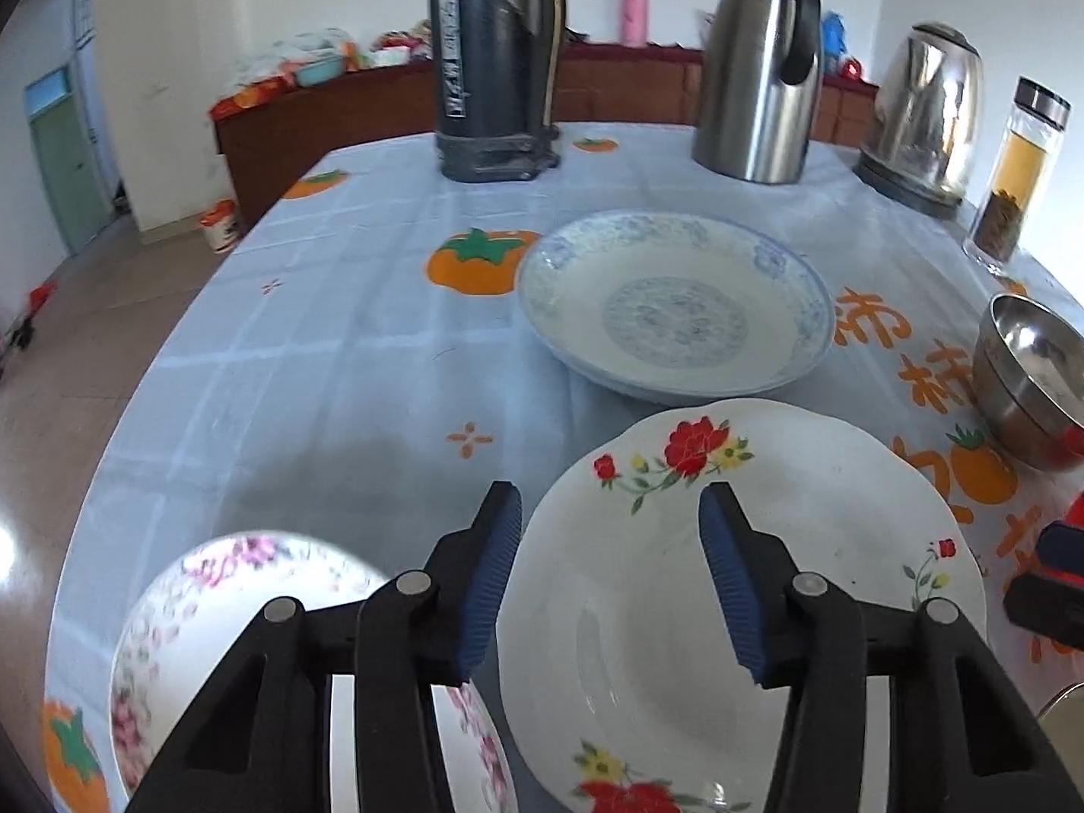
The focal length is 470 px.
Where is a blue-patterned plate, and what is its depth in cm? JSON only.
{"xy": [662, 306], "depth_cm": 27.4}
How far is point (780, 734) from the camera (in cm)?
11.8
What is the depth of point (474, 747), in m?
0.10
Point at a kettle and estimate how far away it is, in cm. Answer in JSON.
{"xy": [760, 87], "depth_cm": 38.2}
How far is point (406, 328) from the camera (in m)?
0.26
